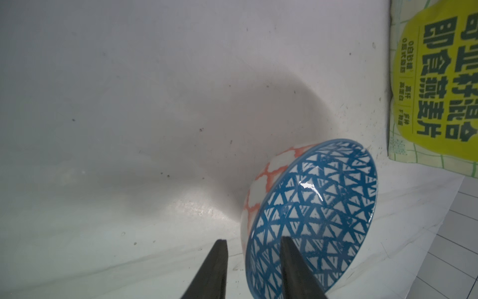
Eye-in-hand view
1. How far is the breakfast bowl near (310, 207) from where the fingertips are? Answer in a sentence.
Measured at the fingertips, my distance to the breakfast bowl near (310, 207) is 3.7 inches.
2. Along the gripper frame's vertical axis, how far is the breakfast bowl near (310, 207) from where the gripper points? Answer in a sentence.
The up/down move of the end effector in its own frame that lines it up with the breakfast bowl near (310, 207) is 1.3 inches down.
